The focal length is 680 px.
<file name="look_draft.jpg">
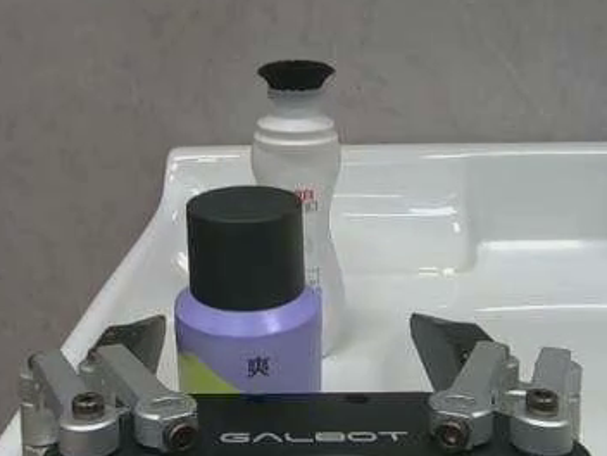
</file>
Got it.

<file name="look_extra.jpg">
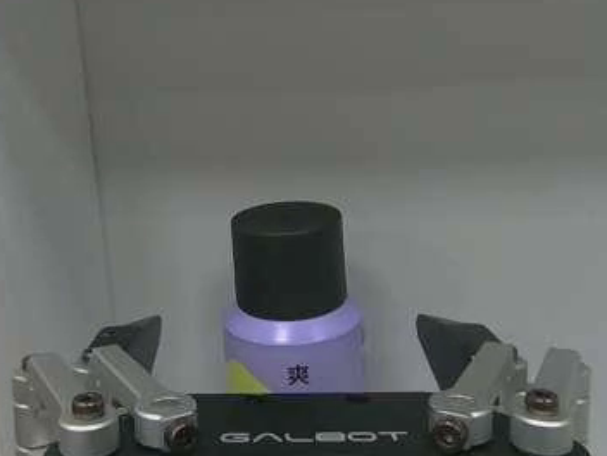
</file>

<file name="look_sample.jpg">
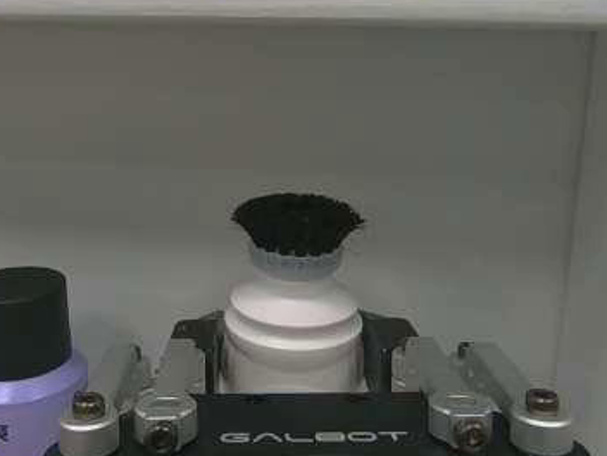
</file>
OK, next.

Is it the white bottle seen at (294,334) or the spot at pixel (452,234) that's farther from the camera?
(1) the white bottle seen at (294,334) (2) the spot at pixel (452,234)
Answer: 2
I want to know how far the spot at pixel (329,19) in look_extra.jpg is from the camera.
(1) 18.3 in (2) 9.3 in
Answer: 2
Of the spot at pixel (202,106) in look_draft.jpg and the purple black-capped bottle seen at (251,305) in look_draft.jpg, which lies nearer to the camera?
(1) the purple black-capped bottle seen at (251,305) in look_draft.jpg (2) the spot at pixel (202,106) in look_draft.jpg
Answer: 1
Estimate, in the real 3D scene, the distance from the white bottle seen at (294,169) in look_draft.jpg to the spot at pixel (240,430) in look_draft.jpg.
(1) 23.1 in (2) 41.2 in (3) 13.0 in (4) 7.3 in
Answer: 4
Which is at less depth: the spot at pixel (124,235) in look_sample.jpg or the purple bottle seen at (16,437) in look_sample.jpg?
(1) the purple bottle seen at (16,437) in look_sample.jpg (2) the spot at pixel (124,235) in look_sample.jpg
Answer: 1
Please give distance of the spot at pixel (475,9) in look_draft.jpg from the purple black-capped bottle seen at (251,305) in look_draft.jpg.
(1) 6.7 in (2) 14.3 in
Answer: 2
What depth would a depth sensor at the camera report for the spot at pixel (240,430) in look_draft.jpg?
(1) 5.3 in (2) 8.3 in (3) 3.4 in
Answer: 1
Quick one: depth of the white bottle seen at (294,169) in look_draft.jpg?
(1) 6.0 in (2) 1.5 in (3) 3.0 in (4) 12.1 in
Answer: 4
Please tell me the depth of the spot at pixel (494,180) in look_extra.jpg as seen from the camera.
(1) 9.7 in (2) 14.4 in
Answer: 1
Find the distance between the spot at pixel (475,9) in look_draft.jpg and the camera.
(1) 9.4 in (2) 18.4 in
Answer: 2
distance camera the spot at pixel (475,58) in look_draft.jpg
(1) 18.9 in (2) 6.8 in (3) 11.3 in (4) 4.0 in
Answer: 1
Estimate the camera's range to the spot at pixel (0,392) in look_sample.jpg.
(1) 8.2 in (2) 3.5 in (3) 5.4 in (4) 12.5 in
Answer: 1
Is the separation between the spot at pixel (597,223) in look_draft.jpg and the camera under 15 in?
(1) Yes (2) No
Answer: 2
